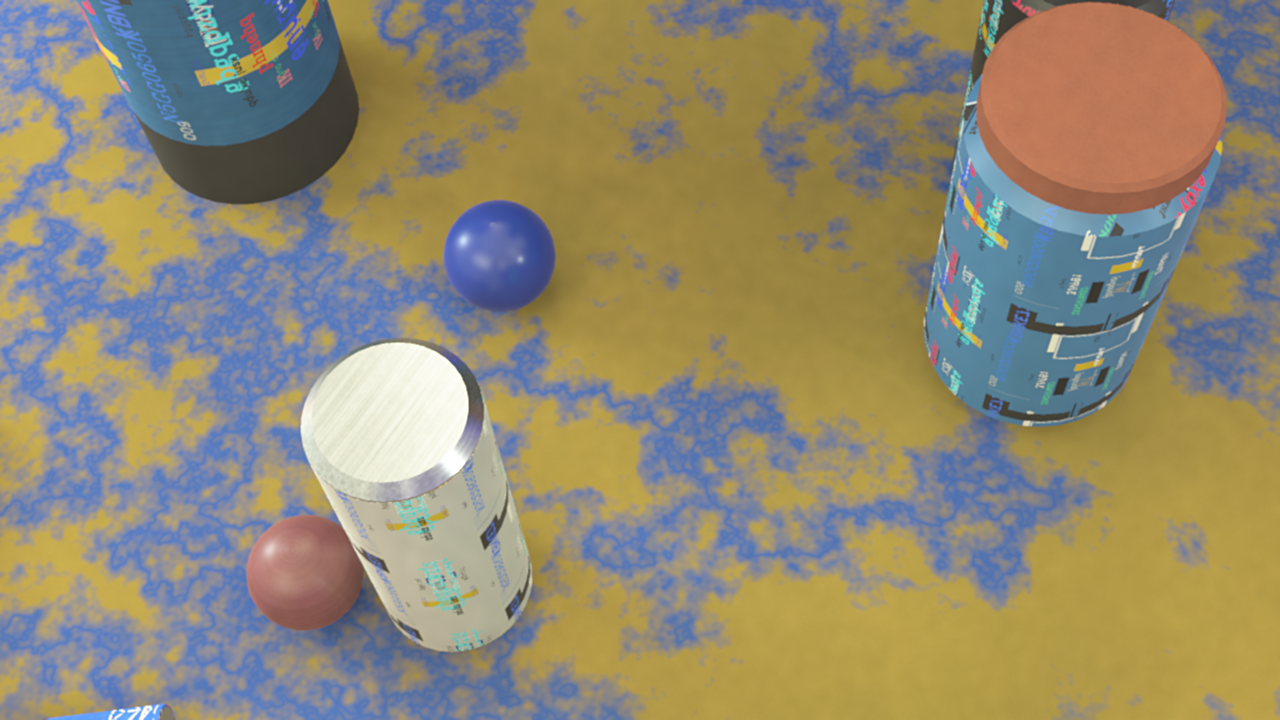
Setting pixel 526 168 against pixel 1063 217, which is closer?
pixel 1063 217

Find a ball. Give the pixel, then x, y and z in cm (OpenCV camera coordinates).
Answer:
(304, 573), at (-11.2, 7.2, 54.6)

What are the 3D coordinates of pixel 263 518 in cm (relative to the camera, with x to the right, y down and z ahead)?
(-13.8, 5.8, 59.9)

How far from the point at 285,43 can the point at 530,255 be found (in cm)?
12.1

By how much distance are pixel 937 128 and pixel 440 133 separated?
20.6 cm

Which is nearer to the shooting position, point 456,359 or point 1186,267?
point 456,359

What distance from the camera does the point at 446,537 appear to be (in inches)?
19.08

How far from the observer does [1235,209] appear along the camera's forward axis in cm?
64.3

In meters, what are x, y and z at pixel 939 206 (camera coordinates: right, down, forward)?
(0.120, -0.061, 0.651)

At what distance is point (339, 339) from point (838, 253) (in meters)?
0.20

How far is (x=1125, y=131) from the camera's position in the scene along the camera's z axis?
48.0 centimetres

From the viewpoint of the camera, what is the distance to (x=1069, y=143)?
479 millimetres

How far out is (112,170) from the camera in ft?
2.23

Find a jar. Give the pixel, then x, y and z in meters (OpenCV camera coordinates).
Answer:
(1069, 208), at (0.127, -0.045, 0.482)

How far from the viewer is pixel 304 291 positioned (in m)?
0.65

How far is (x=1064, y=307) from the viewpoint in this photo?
1.713 feet

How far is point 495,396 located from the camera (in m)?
0.62

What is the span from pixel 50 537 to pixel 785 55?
35.2cm

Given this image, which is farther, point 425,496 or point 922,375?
point 922,375
